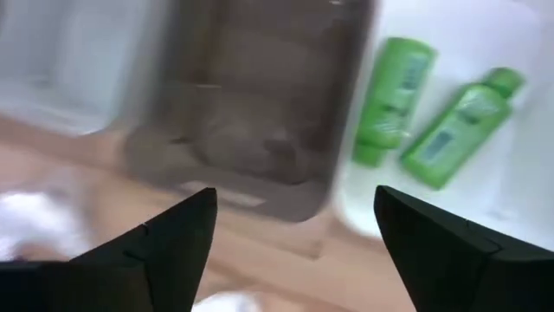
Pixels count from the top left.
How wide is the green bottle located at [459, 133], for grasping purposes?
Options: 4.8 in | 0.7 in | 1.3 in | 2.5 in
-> 1.3 in
